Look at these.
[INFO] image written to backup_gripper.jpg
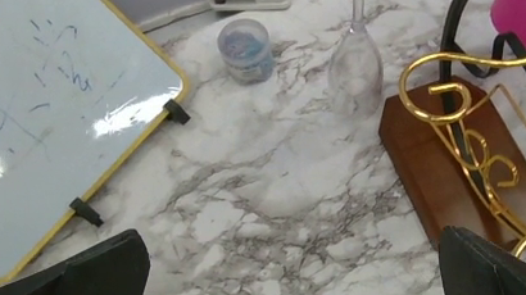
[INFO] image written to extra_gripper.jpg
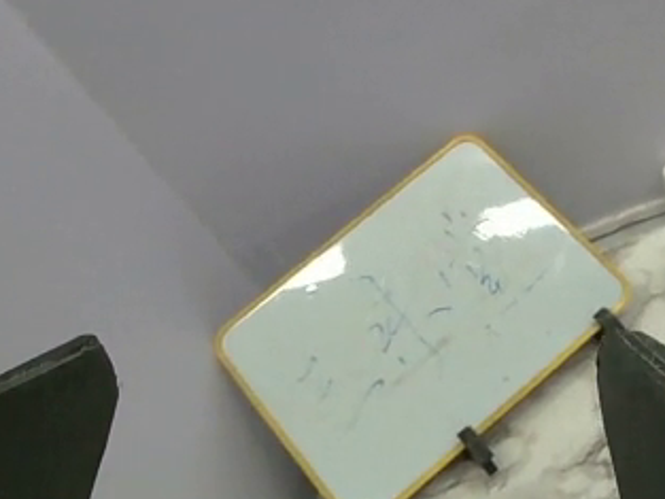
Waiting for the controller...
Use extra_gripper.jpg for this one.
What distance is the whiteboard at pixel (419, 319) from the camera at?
~69.4cm
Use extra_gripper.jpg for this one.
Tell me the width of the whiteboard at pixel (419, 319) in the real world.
~21.1cm
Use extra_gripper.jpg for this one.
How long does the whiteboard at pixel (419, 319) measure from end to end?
~29.8cm
